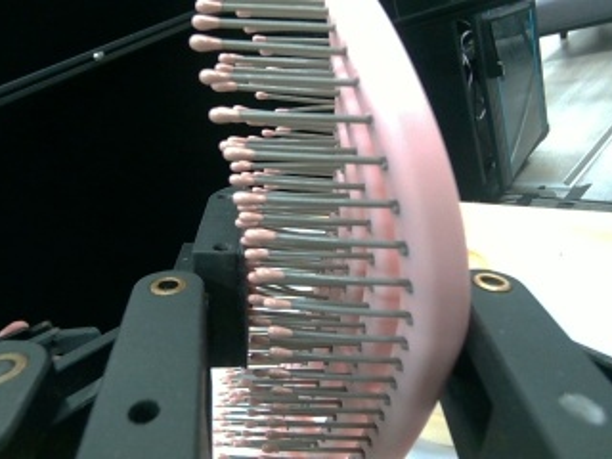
Estimate how far from the lens the spot at pixel [549, 88] is. I need it in centimeters. Just the number.
265.8
What's nearer the camera in this picture, the spot at pixel [406, 213] or the spot at pixel [601, 131]?
spot at pixel [406, 213]
I'd like the distance from the camera to the spot at pixel [393, 362]. I need it in centimeters. Just the number.
7.3
Is it the spot at pixel [125, 289] or the spot at pixel [580, 278] that's closer to the camera?
spot at pixel [580, 278]
distance camera the spot at pixel [408, 291]
I need it in centimeters. Just the number.
6.7
How much is the distance from the spot at pixel [125, 289] to the spot at pixel [408, 291] in centimeters? Just the number.
125.4
need distance the spot at pixel [393, 362] to the spot at pixel [549, 88]
I need it in centimeters. Just the number.
310.7
